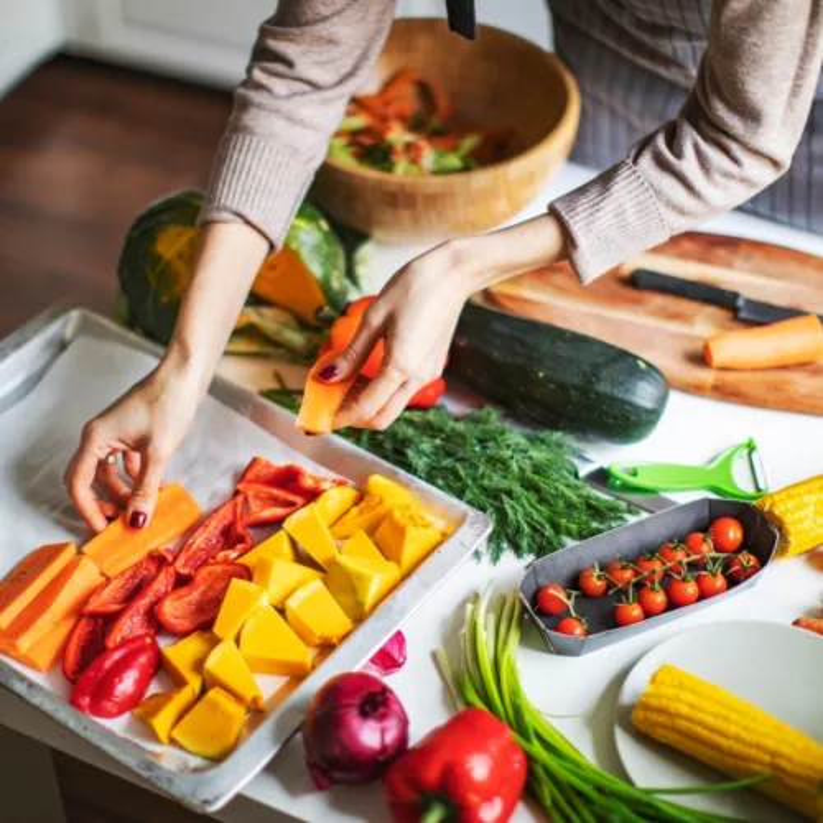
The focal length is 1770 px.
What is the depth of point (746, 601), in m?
1.378
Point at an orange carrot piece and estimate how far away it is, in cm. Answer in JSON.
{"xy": [145, 539], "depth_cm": 140.3}
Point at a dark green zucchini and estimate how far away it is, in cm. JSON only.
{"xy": [557, 376], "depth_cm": 152.3}
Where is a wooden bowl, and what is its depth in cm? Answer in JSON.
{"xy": [481, 101], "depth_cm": 182.6}
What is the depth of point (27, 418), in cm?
152.6
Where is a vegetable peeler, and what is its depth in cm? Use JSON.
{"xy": [695, 474], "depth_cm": 147.6}
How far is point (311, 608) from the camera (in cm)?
131.6
